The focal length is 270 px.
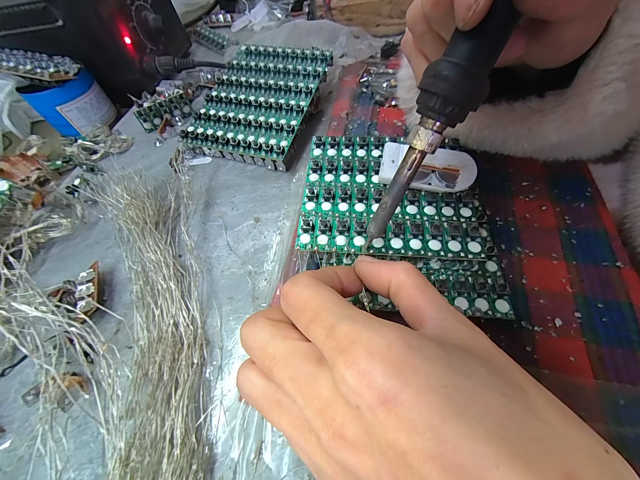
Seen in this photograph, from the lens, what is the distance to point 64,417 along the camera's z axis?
133mm

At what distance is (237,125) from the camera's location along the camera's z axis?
0.724ft

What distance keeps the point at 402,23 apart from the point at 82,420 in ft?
1.451

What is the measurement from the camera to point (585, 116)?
0.128 metres

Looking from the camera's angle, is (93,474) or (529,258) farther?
(529,258)

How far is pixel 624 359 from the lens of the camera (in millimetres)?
132

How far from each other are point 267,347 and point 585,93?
0.174m

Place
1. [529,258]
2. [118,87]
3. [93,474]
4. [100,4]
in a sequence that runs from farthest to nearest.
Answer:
[118,87] → [100,4] → [529,258] → [93,474]

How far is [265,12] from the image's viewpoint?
345 millimetres

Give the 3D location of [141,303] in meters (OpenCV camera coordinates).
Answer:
(-0.102, 0.036, 0.156)

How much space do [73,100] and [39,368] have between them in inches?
8.58

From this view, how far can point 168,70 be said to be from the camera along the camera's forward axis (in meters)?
0.264

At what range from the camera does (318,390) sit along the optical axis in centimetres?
7.9

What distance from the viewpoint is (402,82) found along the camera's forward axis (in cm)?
19.7

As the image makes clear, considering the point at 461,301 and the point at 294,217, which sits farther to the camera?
the point at 294,217

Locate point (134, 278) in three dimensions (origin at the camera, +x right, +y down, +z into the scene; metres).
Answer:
(-0.111, 0.023, 0.162)

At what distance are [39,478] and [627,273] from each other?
1.023 ft

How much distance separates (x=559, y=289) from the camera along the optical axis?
152 millimetres

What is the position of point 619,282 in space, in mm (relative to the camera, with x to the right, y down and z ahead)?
(166, 23, 151)

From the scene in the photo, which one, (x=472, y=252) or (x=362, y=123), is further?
(x=362, y=123)

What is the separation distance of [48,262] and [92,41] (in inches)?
7.69

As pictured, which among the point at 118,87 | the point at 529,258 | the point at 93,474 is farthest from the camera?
the point at 118,87

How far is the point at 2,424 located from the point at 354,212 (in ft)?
0.669
